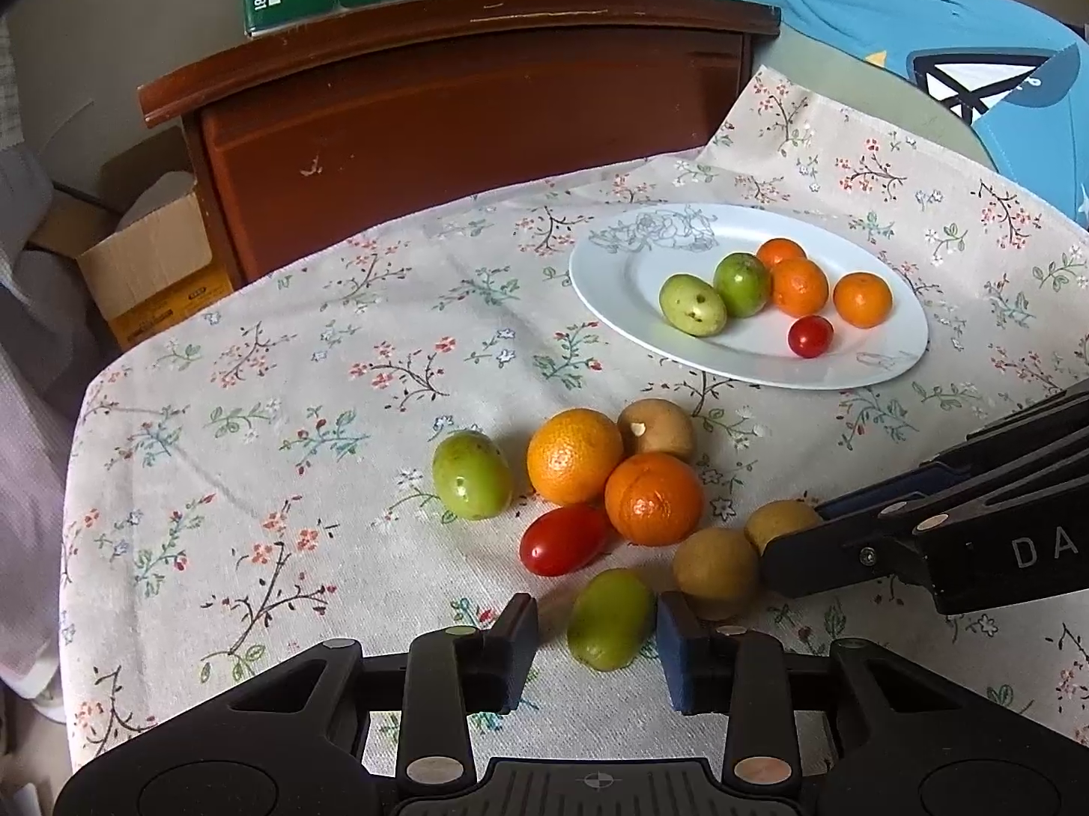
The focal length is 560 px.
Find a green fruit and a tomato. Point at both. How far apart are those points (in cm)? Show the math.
Green fruit: at (609, 619), depth ~ 15.1 cm
Tomato: at (564, 540), depth ~ 17.3 cm
Gap across the image ~ 2.4 cm
Depth gap = 17.3 - 15.1 = 2.2 cm
Total distance = sqrt(gap across the image**2 + depth gap**2) = sqrt(2.4**2 + 2.2**2) = 3.3 cm
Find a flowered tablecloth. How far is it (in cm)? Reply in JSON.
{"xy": [263, 376], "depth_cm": 25.2}
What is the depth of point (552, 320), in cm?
27.7
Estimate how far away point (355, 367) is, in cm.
25.5
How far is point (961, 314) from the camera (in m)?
0.298
